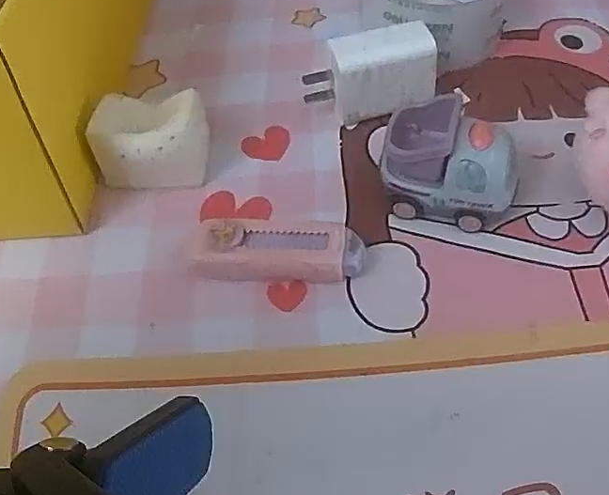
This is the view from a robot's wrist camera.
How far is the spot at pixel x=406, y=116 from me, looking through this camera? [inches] 11.7 inches
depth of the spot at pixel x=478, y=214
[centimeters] 29.4 centimeters
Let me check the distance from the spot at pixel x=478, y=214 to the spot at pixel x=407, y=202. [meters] 0.032 meters
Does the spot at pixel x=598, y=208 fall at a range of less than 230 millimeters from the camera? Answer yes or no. No
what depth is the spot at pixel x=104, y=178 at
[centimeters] 33.4 centimeters
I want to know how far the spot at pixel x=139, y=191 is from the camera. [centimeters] 33.7 centimeters
